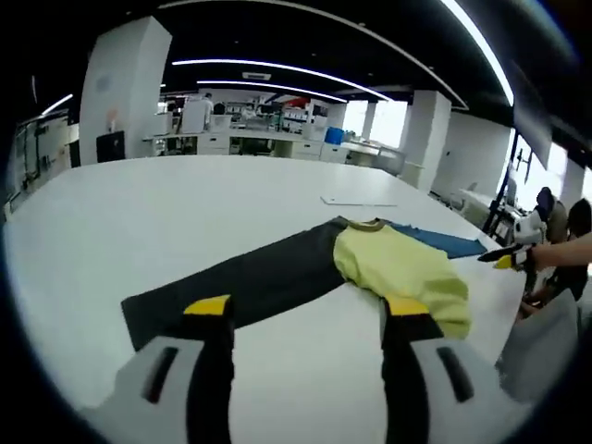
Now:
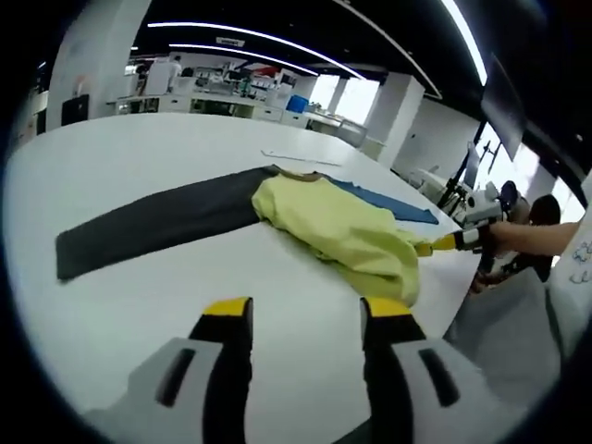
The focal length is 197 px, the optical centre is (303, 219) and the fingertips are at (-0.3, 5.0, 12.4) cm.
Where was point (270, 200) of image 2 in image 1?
[352, 260]
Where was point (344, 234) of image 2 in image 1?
[420, 289]
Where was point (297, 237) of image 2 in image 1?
[380, 295]
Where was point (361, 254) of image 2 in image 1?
[436, 306]
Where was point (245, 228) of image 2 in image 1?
[333, 292]
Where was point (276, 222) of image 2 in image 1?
[360, 282]
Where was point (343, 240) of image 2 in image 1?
[420, 296]
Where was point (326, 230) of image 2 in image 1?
[405, 287]
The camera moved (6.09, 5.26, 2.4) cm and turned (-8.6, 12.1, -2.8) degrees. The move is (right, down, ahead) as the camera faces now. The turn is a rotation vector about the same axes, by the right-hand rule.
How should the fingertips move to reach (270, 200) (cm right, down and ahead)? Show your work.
Same point in image 1: (352, 260)
Lens distortion: small
With the camera's turn undone = (352, 260) rotated by (8.6, -12.1, 2.8) degrees = (308, 230)
Shift in x = 308 − 270 = 38 px
Pixels from centre = 308 − 303 = 5 px
Depth = (focal length × move right − pixels from centre × move ahead) ÷ shift = (197 × 6.09 − 5 × 2.4) ÷ 38 = (1199.73 − 12) ÷ 38 = 1187.73 ÷ 38 = 31.3 cm
Right of the camera = (x − centre x) × depth ÷ focal length = (270 − 303) × 31.3 ÷ 197 = -5.2 cm
Down from the camera = (y − centre y) × depth ÷ focal length = (200 − 219) × 31.3 ÷ 197 = -3.0 cm
From the fingertips = (right, down, depth) − fingertips = (-5.2, -3.0, 31.3) − (-0.3, 5.0, 12.4) = (-4.9, -8.0, 18.9) cm
If I closed now, would that point be between the fingertips? no
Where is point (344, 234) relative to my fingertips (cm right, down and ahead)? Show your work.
Same point in image 1: (420, 289)
Lens distortion: too large to triangulate
Depth by eye ≈ 26.2 cm
Right of the camera = (x − centre x) × depth ÷ focal length = (344 − 303) × 26.2 ÷ 197 = 5.5 cm
Down from the camera = (y − centre y) × depth ÷ focal length = (234 − 219) × 26.2 ÷ 197 = 2.0 cm
From the fingertips = (right, down, depth) − fingertips = (5.5, 2.0, 26.2) − (-0.3, 5.0, 12.4) = (5.8, -3.0, 13.8) cm
If I closed now, would that point be between the fingertips? no
